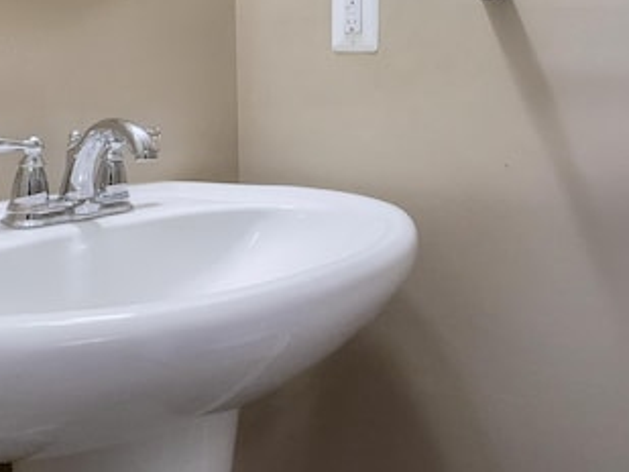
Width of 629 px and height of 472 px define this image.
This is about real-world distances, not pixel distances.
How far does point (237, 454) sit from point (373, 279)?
2.34ft

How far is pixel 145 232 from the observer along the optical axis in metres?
0.74

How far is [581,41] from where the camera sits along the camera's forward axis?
685 mm

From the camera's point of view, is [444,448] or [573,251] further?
[444,448]

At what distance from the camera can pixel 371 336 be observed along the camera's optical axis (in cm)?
93

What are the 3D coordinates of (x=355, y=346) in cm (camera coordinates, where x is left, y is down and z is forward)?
(-7, 16, 95)

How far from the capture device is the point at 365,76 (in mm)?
871

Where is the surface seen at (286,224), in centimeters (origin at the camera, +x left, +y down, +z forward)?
(3, -2, 77)

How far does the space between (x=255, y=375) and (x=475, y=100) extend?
493mm

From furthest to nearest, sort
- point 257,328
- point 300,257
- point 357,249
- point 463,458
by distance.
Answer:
point 463,458 → point 300,257 → point 357,249 → point 257,328

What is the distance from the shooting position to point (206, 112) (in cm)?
98

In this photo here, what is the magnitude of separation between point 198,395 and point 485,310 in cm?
49

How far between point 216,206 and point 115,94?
0.73 ft

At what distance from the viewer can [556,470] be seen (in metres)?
0.80

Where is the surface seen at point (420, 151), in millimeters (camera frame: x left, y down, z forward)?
(-149, -118, 841)

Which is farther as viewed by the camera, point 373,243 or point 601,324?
point 601,324

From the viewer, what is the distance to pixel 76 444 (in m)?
0.44

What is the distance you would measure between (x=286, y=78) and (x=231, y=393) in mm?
614

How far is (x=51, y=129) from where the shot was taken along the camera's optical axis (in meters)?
0.80

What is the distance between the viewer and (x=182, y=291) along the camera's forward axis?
755mm

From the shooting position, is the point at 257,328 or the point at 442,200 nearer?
the point at 257,328

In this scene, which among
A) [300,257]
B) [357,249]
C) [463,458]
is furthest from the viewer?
[463,458]

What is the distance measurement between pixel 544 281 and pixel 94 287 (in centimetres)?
52
